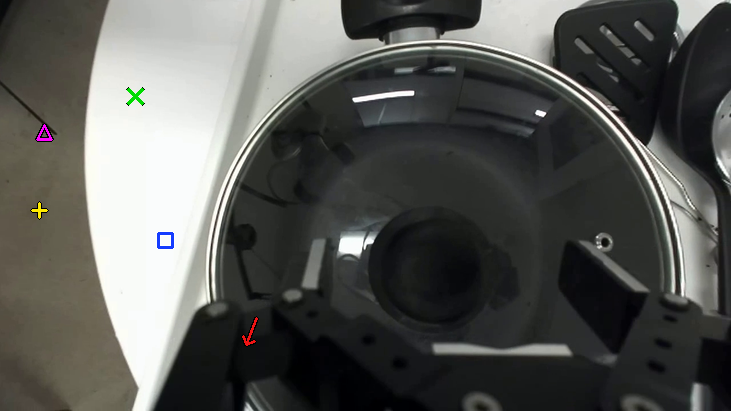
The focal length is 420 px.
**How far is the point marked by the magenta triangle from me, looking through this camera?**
115.4 cm

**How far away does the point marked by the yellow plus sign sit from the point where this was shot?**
113.2 cm

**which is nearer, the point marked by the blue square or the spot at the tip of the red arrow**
the spot at the tip of the red arrow

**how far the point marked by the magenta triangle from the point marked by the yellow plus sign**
21.8 cm

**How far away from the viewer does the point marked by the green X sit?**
37.8 cm

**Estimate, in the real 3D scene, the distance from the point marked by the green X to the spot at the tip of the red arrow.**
35.2 cm

